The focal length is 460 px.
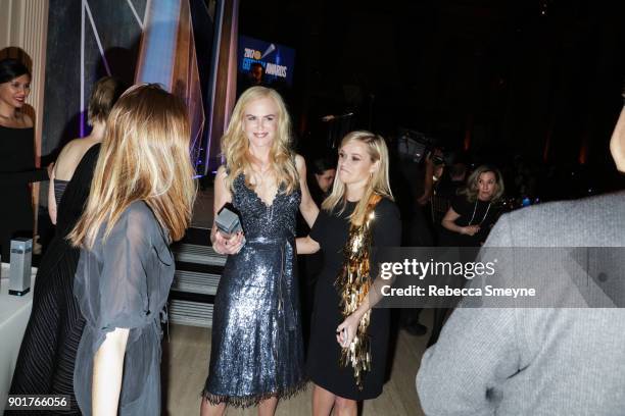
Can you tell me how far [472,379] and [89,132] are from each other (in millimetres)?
4121

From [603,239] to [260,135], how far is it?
1742mm

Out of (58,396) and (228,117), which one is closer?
(58,396)

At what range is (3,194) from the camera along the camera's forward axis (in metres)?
2.79

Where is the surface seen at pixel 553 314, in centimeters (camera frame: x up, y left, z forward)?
(-16, -36, 68)

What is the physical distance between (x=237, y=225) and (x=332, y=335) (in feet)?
2.40

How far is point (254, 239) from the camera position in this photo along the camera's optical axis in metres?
2.17

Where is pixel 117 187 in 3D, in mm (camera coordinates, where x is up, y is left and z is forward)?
(56, 522, 1221)

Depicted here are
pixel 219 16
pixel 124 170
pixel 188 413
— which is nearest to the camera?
pixel 124 170

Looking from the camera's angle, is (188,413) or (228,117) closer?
(188,413)

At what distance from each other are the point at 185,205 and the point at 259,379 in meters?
1.14

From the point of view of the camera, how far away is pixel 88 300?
1.25 m

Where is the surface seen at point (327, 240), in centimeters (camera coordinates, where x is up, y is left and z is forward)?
(-16, -7, 220)

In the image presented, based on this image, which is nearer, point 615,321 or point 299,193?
point 615,321

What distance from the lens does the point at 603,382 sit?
2.29 ft

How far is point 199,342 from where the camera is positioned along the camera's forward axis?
3562 mm

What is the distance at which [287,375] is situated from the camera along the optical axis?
2180 mm

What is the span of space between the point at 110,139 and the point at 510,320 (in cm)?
112

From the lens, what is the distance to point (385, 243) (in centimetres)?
203

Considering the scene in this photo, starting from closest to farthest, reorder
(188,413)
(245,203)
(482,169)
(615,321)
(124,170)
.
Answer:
(615,321) < (124,170) < (245,203) < (188,413) < (482,169)

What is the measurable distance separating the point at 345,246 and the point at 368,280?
0.19 m

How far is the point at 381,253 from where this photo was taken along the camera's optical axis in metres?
2.05

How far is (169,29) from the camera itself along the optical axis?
527 centimetres
